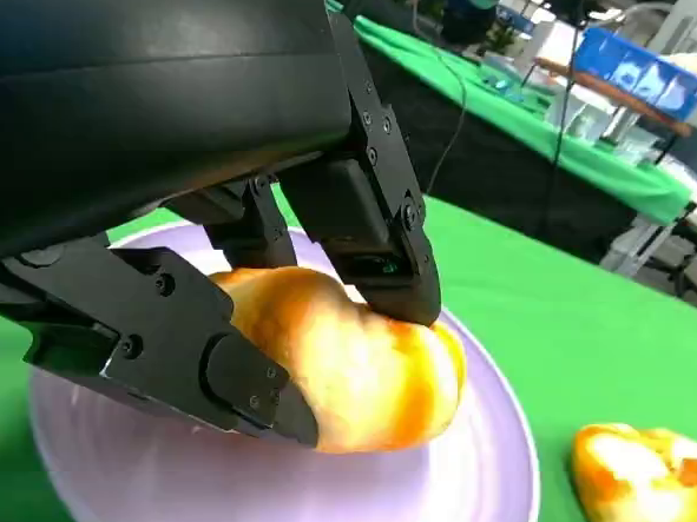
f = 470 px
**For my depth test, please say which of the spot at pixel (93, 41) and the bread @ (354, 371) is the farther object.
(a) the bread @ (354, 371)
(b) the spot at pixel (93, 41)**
a

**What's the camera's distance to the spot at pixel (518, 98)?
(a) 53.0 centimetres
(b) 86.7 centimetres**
b

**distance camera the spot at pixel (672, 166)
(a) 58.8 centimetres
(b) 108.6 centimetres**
b

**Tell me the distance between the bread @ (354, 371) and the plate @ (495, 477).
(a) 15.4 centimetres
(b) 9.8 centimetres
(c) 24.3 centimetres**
b

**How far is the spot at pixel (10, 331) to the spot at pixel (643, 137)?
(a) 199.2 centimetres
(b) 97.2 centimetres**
b

